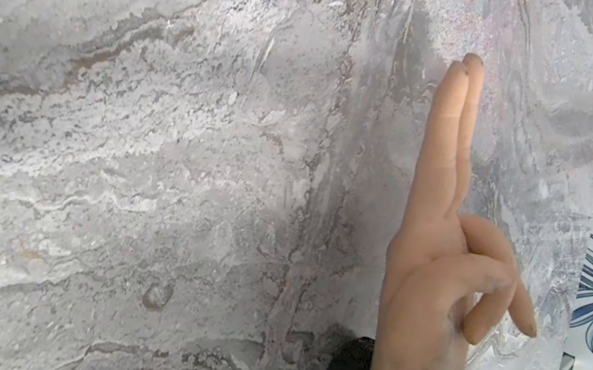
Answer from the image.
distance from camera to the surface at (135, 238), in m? 0.164 meters
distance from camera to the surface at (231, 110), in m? 0.191 meters
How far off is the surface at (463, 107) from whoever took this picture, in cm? 28.0 centimeters
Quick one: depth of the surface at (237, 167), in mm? 199 millimeters
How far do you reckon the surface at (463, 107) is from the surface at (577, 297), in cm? 57.4 centimeters
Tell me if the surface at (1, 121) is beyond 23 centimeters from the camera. no
